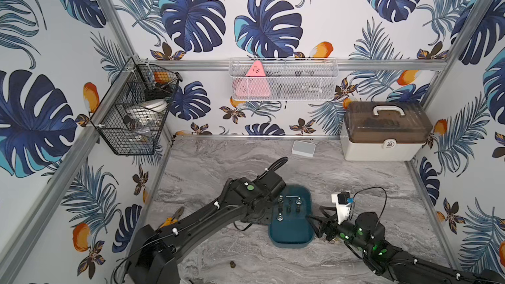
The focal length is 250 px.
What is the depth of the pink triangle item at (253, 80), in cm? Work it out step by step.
Edge pixels: (253, 62), (253, 97)
Physical size ~ 12.3 cm
Apparent size = 97 - 62 = 35 px
Distance = focal length * physical size / apparent size = 250 * 12.3 / 35 = 87.9 cm
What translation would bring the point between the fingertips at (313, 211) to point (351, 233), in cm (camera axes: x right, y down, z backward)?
9.4, 4.2, 10.7
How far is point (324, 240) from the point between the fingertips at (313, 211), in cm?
16.7
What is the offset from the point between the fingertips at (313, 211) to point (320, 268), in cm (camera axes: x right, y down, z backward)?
3.0, 20.2, -3.3
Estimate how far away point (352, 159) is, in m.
1.132
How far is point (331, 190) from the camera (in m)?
1.045
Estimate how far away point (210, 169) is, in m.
1.114
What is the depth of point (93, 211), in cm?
75.3
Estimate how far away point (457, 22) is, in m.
0.850
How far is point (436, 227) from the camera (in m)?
0.976
